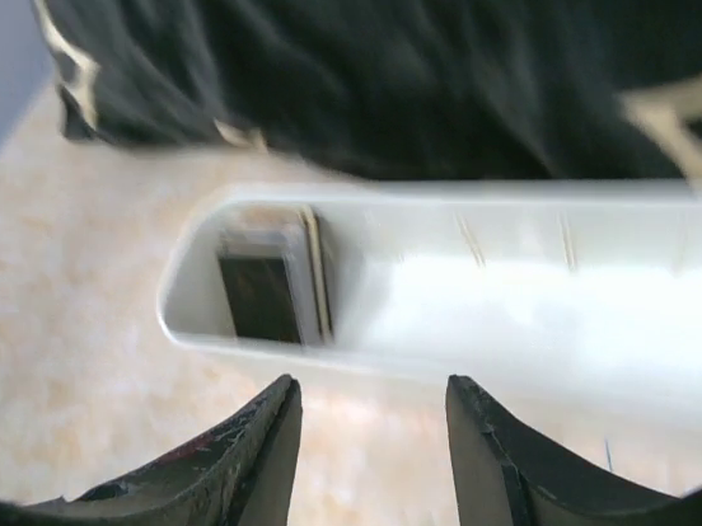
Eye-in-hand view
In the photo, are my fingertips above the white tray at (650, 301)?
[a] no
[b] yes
a
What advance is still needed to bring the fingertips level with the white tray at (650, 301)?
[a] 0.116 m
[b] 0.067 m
a
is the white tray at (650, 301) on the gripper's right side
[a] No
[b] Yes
b
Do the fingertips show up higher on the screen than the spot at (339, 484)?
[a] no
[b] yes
b
